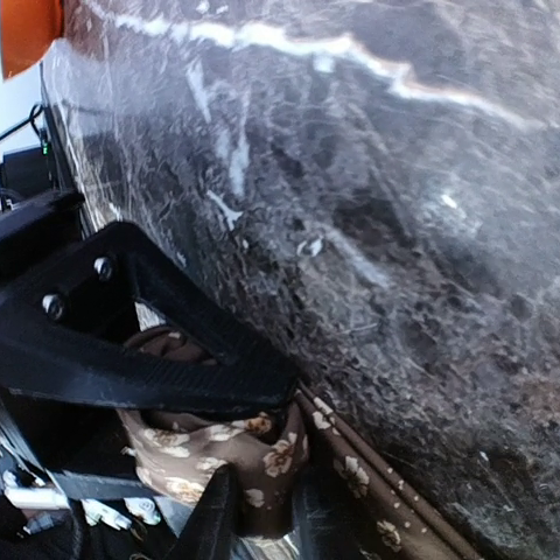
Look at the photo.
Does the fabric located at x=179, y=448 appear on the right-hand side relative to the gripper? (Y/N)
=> N
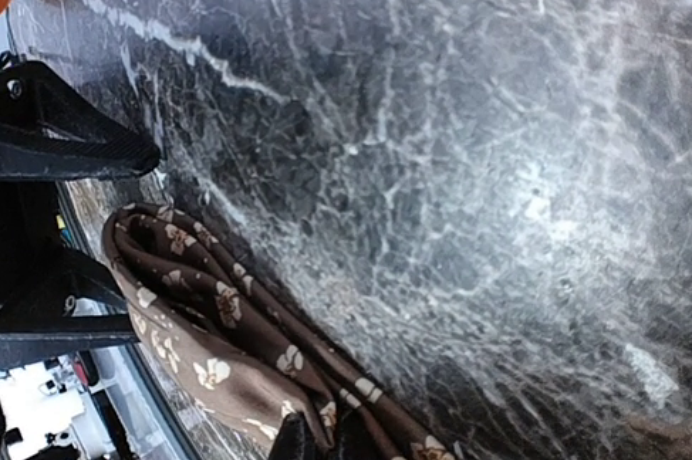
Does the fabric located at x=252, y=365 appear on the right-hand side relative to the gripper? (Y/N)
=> N
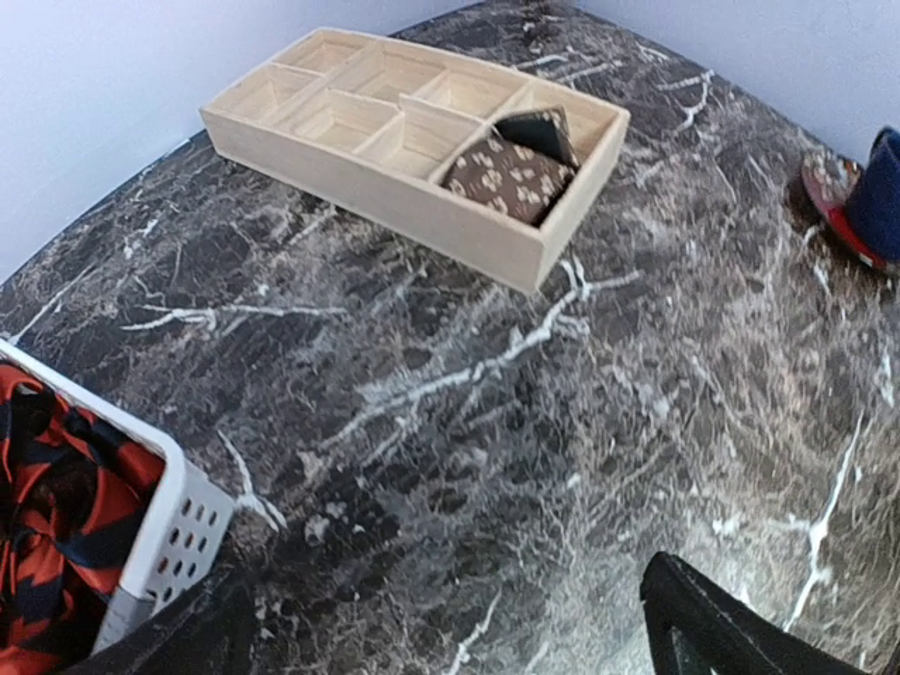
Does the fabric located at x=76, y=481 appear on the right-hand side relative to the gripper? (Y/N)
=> N
